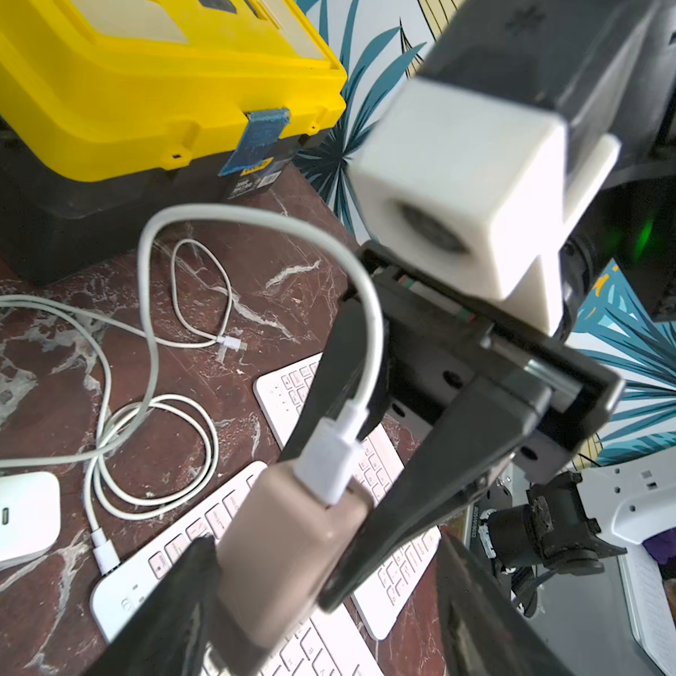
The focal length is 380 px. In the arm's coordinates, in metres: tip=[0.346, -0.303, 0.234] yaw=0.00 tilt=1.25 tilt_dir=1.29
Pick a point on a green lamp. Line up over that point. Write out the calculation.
Green lamp: pixel (642, 237)
Going straight down, the gripper lands at: (323, 550)
Gap right in the image ≈ 0.112 m
Gap up in the image ≈ 0.118 m
Image right, in the arm's axes = (cos(yaw), sin(yaw)) = (cos(0.00), sin(0.00)) = (1.000, 0.000)
Image up, in the arm's axes = (-sin(yaw), cos(yaw)) = (0.000, 1.000)
Move = gap right * image right + gap up * image up = 0.112 * (1.000, 0.000) + 0.118 * (0.000, 1.000) = (0.112, 0.118) m
Target = tip + move = (0.346, -0.303) + (0.112, 0.118) = (0.458, -0.185) m
Distance to move = sqrt(0.112^2 + 0.118^2) = 0.163 m
Already lined up (within 0.02 m)? 0.163 >= 0.02, so no
